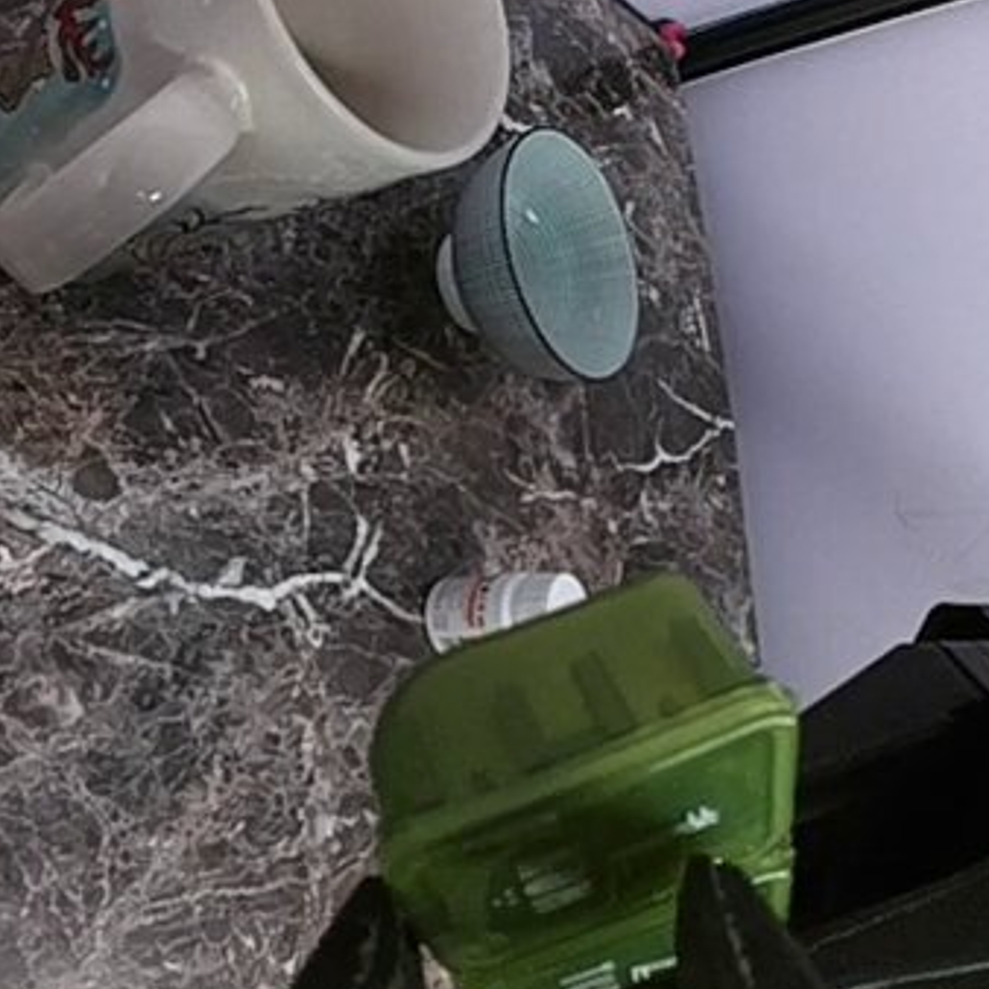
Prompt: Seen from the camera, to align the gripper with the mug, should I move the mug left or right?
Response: right

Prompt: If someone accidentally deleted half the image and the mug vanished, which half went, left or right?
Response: left

